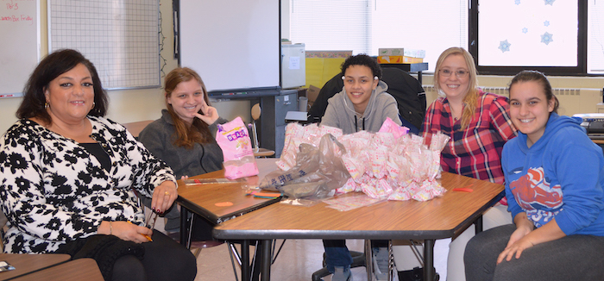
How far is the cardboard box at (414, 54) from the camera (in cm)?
546.7
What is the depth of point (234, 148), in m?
2.088
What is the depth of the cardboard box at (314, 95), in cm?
560.5
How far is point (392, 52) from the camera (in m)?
5.078
